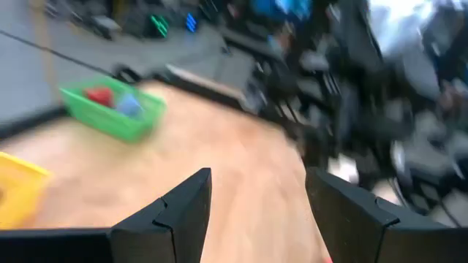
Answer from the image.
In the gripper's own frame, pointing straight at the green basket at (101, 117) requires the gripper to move down.
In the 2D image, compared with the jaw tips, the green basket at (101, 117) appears higher.
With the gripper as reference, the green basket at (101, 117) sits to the left.
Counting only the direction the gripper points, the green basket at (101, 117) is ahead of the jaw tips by 0.31 m.
